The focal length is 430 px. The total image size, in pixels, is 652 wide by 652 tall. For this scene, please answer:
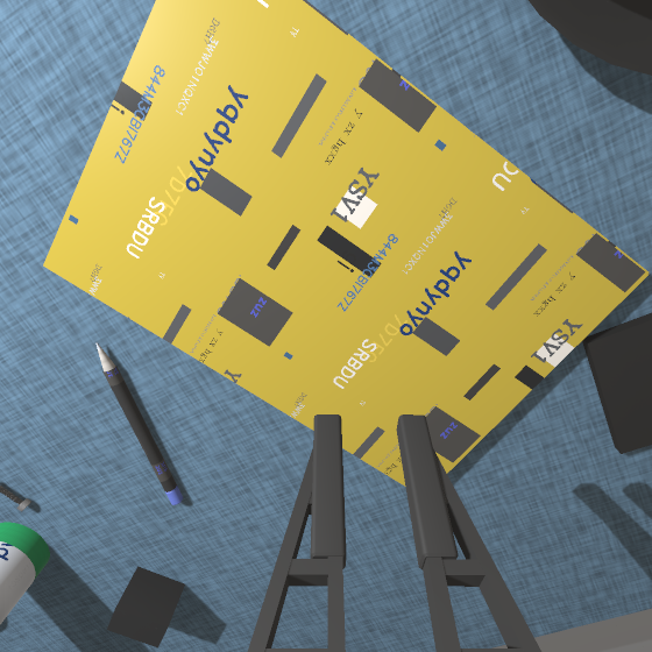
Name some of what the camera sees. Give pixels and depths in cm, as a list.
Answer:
- book (327,232): 20.1 cm
- block (146,607): 28.2 cm
- bolt (15,498): 28.1 cm
- pen (140,427): 25.1 cm

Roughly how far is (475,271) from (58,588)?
365 mm

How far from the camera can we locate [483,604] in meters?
0.295

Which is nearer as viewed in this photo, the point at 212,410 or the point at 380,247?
the point at 380,247

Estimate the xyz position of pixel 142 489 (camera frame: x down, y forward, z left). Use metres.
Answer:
(0.106, 0.277, 0.119)

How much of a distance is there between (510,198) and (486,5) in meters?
0.077

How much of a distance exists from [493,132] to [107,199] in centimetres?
18.0

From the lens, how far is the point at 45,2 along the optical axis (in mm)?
183

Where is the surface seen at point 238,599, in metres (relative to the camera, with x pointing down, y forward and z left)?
(0.197, 0.308, 0.063)

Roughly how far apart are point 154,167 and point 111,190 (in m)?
0.024

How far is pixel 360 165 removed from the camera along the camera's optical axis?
0.189 meters

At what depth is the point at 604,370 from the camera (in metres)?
0.221

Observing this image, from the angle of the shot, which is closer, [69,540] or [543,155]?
[543,155]

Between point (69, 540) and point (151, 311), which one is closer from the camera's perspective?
point (151, 311)

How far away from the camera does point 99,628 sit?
329 millimetres

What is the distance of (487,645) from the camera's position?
0.310 metres

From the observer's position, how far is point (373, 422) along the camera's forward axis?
0.775ft

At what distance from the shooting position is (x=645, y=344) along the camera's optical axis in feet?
0.703
